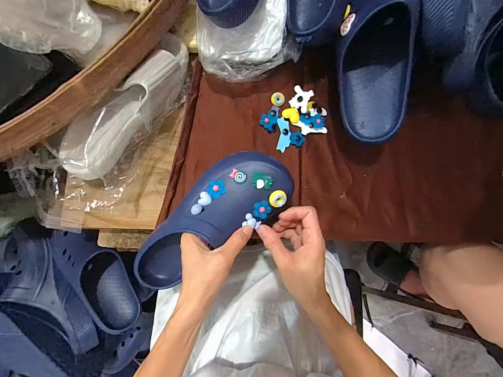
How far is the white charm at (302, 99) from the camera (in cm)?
43.5
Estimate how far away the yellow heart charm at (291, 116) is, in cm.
43.6
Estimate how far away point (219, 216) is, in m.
0.296
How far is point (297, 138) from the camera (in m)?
0.426
